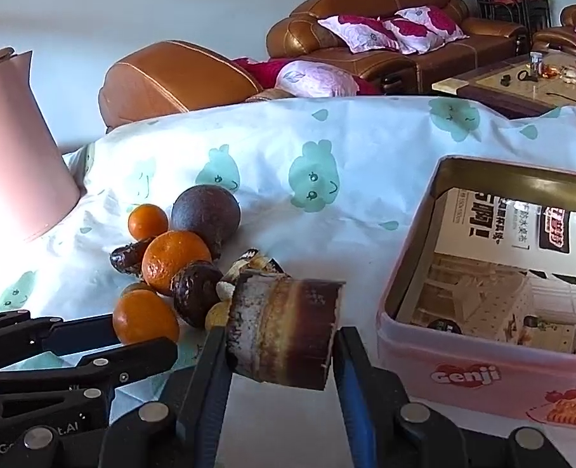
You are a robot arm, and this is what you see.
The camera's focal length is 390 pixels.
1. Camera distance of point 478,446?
6.7 cm
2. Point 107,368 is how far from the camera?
14.8 cm
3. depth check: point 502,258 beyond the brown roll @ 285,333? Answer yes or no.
Yes
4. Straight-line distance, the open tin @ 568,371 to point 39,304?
34.9 cm
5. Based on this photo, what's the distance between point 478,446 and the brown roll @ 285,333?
6.0 cm
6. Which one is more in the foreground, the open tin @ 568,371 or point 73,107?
The open tin @ 568,371
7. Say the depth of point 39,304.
27.0 cm
